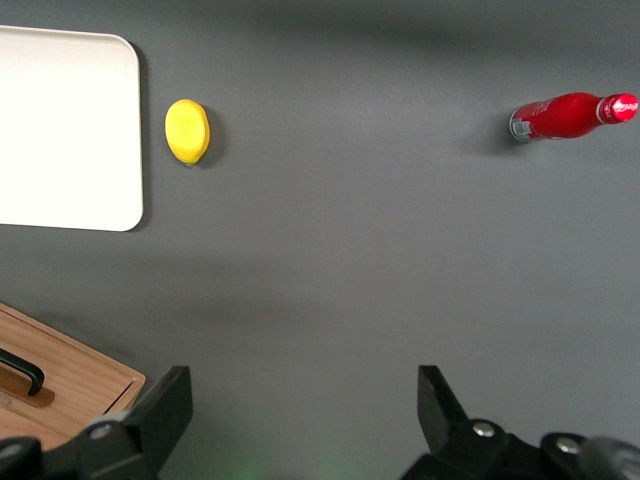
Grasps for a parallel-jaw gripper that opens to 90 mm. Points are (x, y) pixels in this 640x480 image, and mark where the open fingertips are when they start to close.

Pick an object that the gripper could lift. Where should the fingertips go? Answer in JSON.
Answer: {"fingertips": [[163, 135], [222, 135]]}

